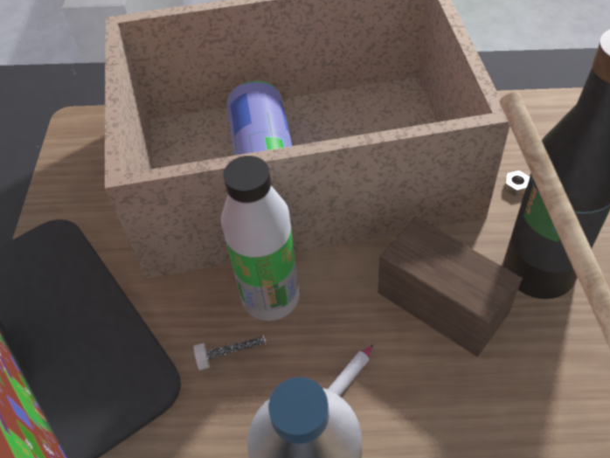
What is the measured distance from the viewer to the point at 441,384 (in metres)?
0.513

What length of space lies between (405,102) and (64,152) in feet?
1.125

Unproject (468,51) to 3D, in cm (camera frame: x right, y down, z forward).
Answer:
(13.3, -14.5, 55.4)

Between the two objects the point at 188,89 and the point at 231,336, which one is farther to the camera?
the point at 188,89

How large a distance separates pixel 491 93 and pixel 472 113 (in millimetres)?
37

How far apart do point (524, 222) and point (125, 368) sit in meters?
0.320

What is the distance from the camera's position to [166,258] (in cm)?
56.8

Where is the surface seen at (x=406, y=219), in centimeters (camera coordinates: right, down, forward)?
(8.7, -0.8, 58.2)

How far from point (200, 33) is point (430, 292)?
1.038 feet

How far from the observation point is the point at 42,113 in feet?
2.348

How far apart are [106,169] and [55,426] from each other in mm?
190

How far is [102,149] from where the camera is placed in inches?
26.73

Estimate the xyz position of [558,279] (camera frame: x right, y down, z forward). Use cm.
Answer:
(19.6, 3.9, 52.5)

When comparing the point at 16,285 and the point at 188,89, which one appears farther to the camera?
the point at 188,89

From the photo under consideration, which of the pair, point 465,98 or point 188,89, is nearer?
point 465,98

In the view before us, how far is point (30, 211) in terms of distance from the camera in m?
0.638

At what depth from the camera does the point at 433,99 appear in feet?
2.195

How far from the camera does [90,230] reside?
0.620 m

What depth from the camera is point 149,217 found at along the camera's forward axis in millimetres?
523

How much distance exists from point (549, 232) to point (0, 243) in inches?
18.33

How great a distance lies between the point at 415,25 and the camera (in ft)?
2.157
